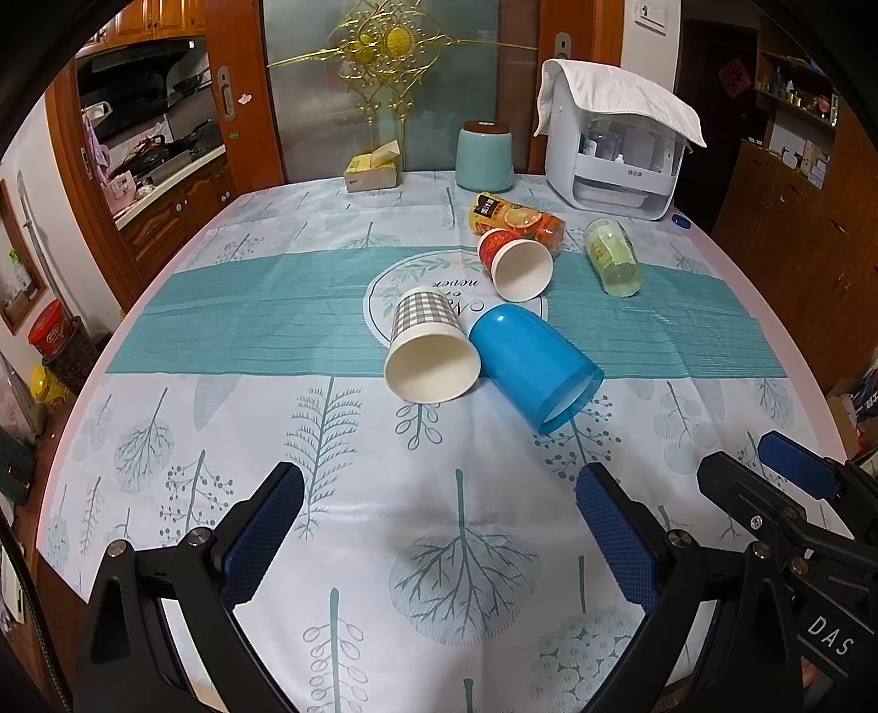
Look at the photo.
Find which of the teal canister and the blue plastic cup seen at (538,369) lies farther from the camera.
the teal canister
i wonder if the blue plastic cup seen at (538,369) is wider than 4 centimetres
yes
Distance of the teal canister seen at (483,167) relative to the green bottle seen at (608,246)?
30.7 centimetres
